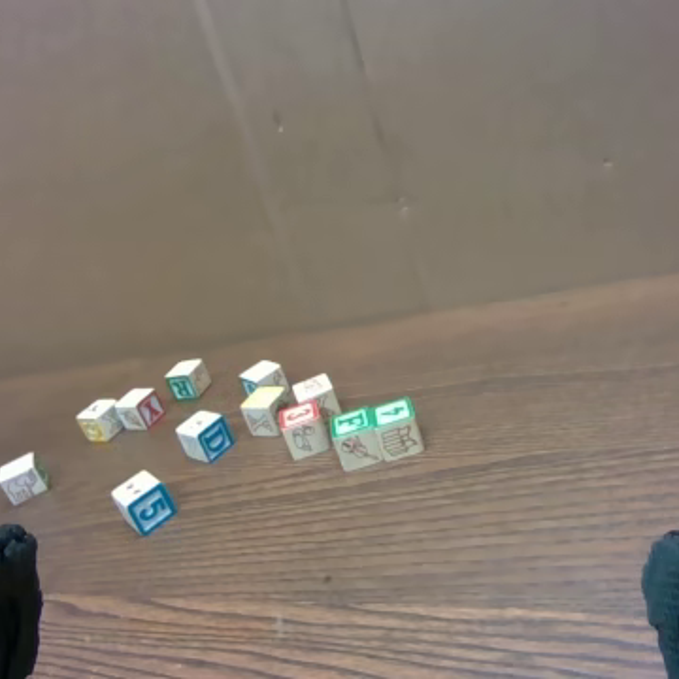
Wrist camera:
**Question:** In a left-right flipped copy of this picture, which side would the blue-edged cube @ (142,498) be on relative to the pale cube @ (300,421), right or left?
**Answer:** right

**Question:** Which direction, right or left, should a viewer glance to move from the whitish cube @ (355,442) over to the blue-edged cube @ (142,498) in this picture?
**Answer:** left

